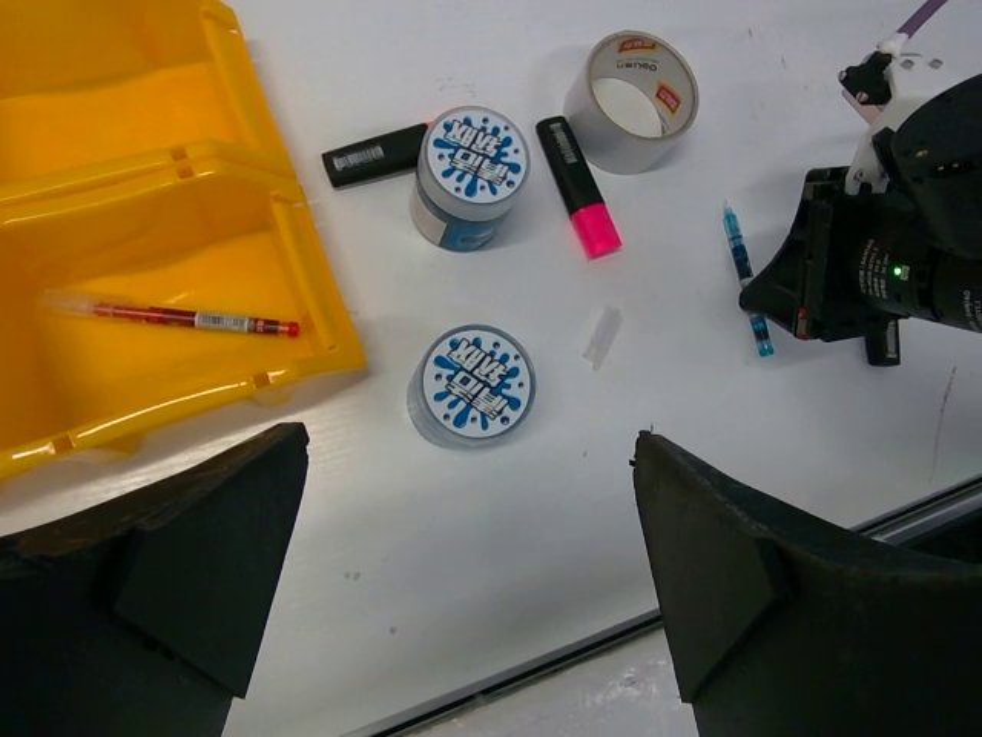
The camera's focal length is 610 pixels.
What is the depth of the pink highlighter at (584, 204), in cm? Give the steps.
True span ≈ 10.6 cm
Edge pixels: (547, 118), (606, 253)
Apparent span = √((606 − 547)² + (253 − 118)²) = 147 px
Depth = focal length × true span / apparent span = 610 × 10.6 / 147 = 44.0 cm
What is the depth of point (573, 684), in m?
0.370
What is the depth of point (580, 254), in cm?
42.6
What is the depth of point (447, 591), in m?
0.366
